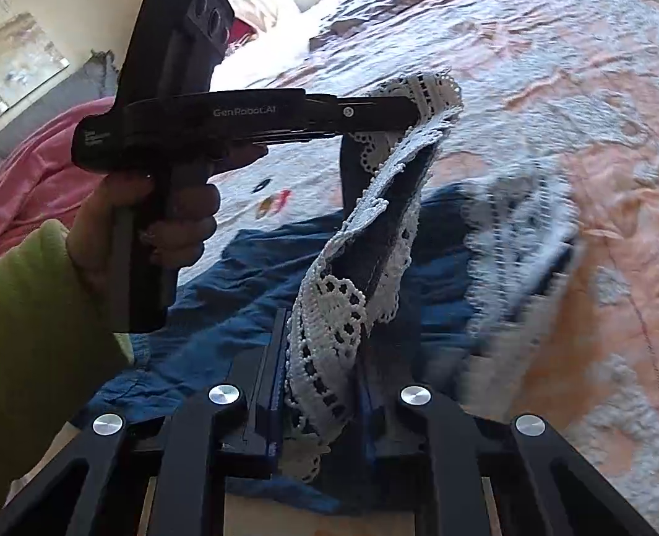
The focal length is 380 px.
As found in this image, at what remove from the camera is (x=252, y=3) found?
2.143 m

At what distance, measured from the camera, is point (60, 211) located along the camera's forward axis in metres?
0.756

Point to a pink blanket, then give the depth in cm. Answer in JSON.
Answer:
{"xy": [0, 205], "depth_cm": 67.4}

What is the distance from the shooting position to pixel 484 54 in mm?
367

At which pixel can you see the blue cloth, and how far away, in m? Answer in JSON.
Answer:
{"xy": [229, 316], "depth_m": 0.292}

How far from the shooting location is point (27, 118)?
146.5 centimetres

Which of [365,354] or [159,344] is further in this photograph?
[159,344]

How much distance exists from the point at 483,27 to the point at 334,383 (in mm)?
519

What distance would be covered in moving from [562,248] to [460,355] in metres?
0.082

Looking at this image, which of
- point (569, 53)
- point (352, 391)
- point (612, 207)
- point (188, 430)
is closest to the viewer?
point (188, 430)

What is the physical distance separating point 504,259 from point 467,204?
0.170 feet

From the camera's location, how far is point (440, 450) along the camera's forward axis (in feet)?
0.205

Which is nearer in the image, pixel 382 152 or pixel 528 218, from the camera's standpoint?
pixel 382 152

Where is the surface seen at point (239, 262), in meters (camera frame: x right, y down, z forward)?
(-0.075, -0.004, 0.314)

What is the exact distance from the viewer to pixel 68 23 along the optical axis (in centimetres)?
165.8

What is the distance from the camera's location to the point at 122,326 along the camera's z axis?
0.185 metres

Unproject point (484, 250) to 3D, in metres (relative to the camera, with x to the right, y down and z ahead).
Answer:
(0.091, -0.009, 0.210)

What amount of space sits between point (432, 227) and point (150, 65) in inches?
7.55

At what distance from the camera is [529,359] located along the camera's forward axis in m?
0.160
